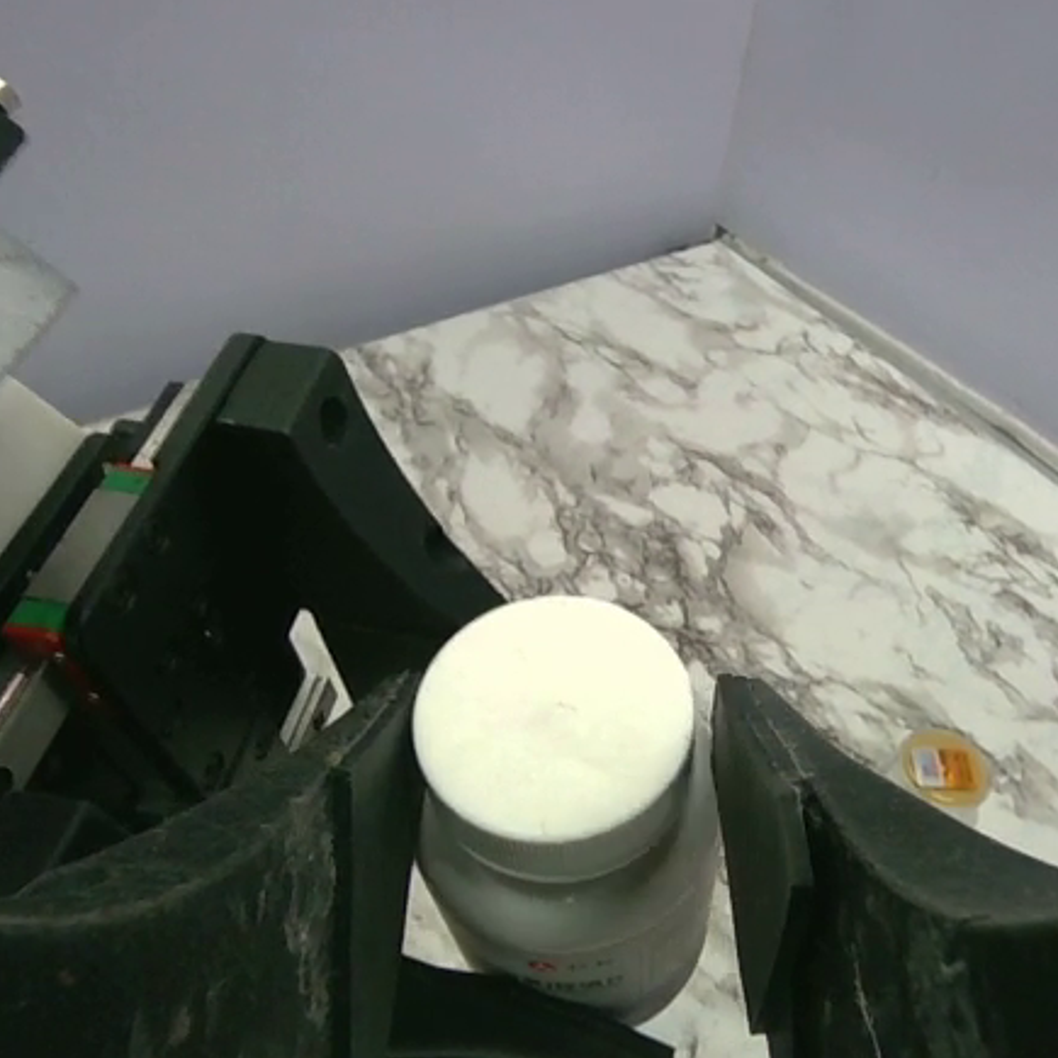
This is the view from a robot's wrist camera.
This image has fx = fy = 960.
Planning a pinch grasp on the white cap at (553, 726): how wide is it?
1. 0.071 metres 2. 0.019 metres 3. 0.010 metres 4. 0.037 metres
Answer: 4
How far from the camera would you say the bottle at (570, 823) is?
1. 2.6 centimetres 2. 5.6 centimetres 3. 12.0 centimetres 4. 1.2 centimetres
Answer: 3
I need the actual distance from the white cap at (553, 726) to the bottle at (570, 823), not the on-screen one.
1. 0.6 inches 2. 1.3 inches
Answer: 1
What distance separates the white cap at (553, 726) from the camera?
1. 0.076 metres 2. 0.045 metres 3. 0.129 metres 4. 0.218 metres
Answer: 3
